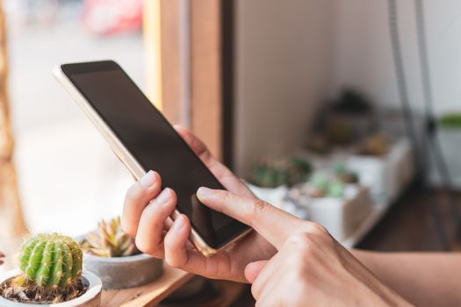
[INFO] distance from camera to the point at x=185, y=32: 4.0 feet.
[INFO] camera-to-potted plant at pixel x=118, y=258 distance: 2.4 feet.
[INFO] lens-to-white ceramic pot at pixel x=339, y=210 distance: 4.1 feet.
[INFO] the black screen at pixel x=153, y=144 z distance from camera: 2.3 feet.
